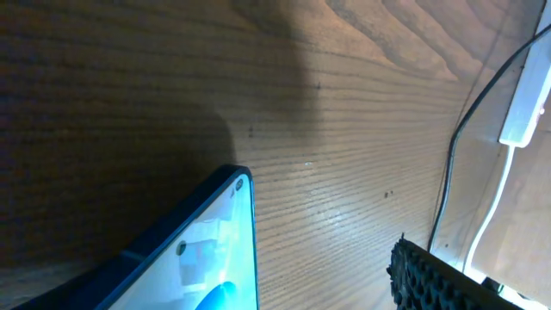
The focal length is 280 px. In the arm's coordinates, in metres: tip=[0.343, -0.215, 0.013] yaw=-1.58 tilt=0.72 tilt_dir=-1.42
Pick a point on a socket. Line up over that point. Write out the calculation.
Socket: pixel (526, 86)
Spot straight below the gripper: (257, 240)
Error right in the image ~ 0.409 m
Error up in the image ~ 0.030 m
Image right, in the arm's axes = (cos(yaw), sin(yaw)) = (cos(-1.58), sin(-1.58)) = (-0.009, -1.000)
Image up, in the arm's axes = (-sin(yaw), cos(yaw)) = (1.000, -0.009)
Move = error right * image right + error up * image up = 0.409 * (-0.009, -1.000) + 0.030 * (1.000, -0.009) = (0.026, -0.409) m
Target = tip + move = (0.343, -0.215) + (0.026, -0.409) = (0.369, -0.624) m
Distance to move = sqrt(0.026**2 + (-0.409)**2) = 0.410 m
Lined up before the move (within 0.02 m)? 0.410 >= 0.02, so no
